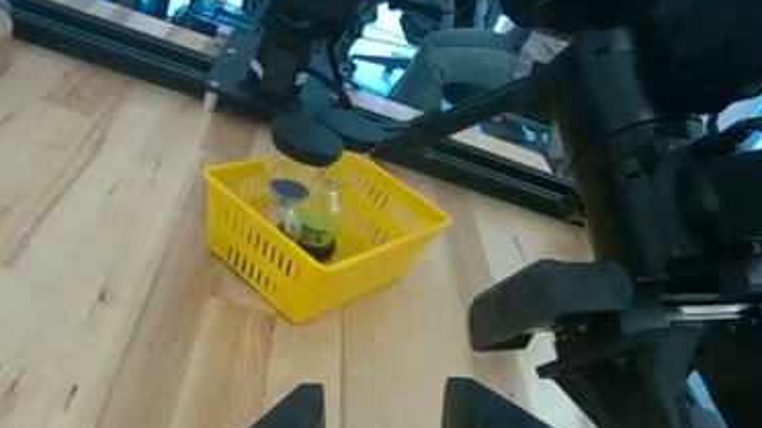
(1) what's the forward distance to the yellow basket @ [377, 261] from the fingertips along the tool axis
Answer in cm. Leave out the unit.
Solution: 31.2
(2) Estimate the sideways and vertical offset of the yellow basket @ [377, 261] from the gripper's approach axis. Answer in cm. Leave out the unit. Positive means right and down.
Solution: (2.0, 7.2)
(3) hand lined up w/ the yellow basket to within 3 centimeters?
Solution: nope
